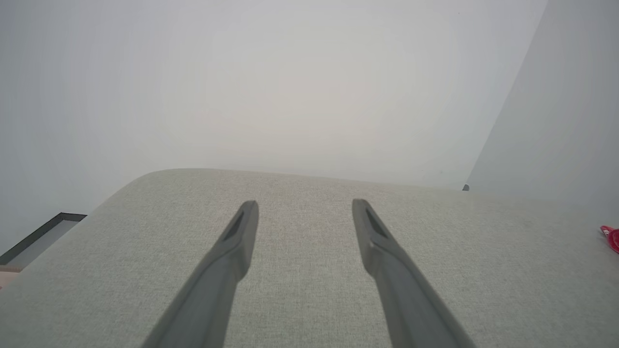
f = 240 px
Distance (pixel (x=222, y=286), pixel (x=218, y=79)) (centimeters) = 67.9
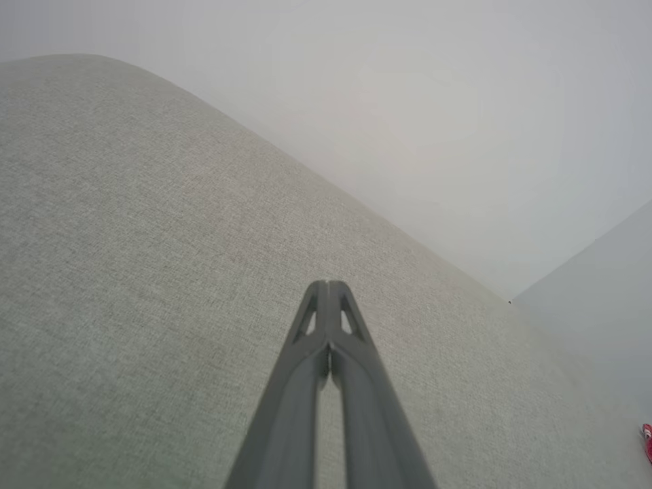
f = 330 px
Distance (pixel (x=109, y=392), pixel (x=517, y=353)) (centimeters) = 40.5
